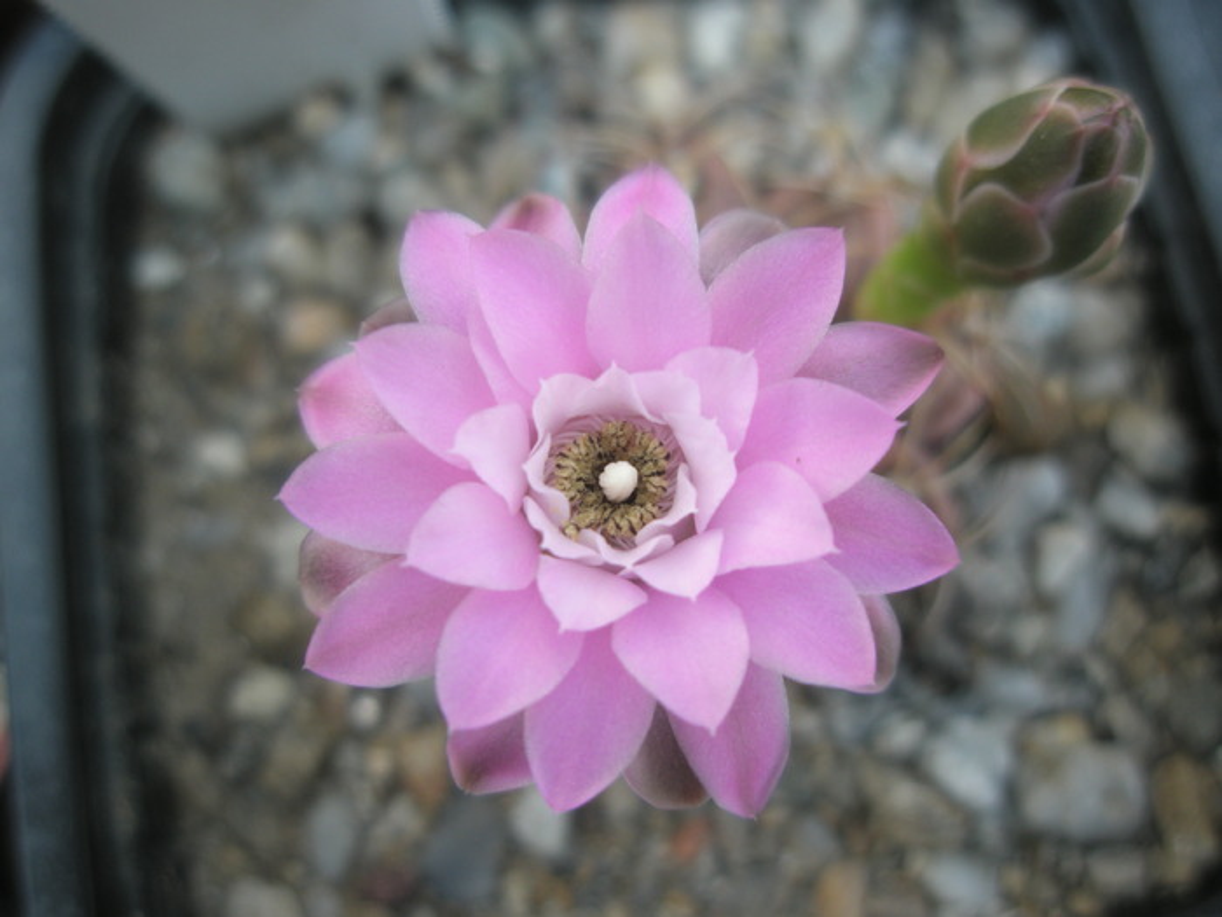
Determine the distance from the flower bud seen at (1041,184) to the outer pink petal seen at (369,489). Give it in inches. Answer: My estimate is 1.9in.
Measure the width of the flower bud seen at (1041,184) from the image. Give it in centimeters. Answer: It's about 1.3cm across.
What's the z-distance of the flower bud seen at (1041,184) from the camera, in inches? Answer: Its depth is about 4.1in.
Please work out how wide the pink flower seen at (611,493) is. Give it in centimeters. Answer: 4.0cm
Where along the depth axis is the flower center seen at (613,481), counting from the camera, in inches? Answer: Close to 4.1in.
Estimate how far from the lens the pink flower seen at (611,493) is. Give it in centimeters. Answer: Estimated at 10.5cm.
